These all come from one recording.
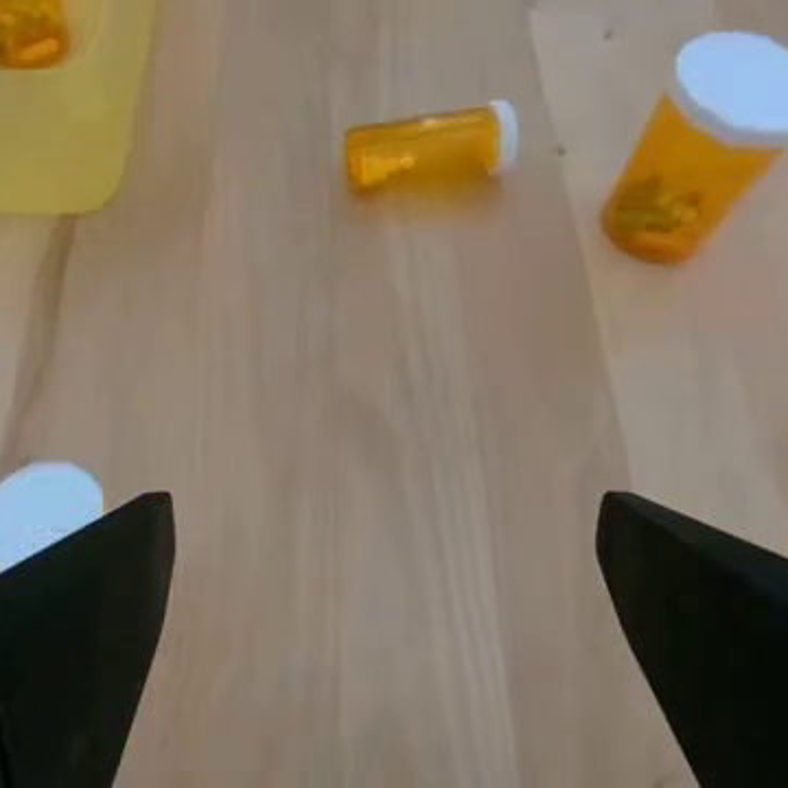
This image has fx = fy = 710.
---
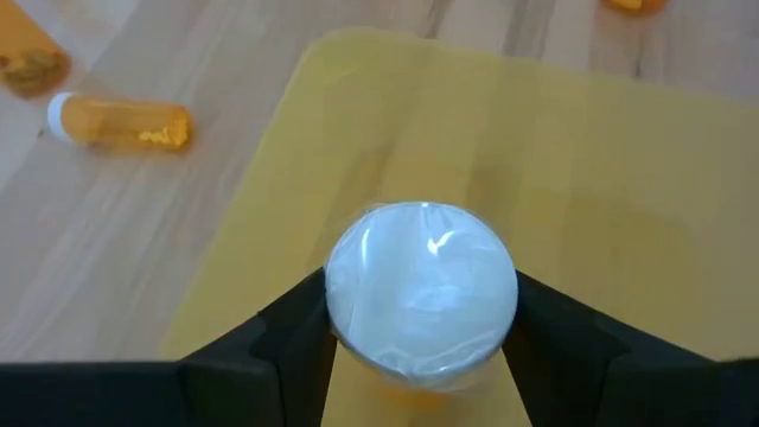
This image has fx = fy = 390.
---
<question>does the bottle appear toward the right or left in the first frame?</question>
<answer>right</answer>
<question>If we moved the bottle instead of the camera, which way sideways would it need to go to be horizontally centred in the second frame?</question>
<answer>right</answer>
